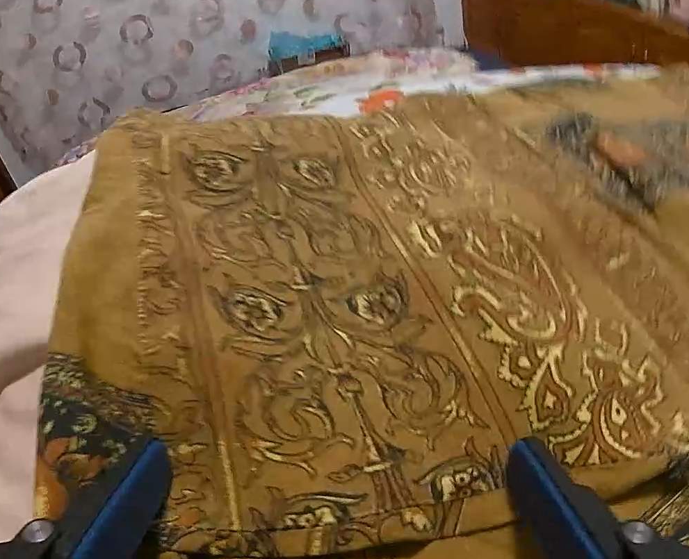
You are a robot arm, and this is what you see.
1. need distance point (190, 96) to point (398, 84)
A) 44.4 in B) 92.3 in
A) 44.4 in
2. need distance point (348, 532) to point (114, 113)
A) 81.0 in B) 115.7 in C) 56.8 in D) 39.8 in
A) 81.0 in
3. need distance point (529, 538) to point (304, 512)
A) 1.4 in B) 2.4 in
B) 2.4 in
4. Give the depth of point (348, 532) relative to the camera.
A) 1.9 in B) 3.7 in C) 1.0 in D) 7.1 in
B) 3.7 in
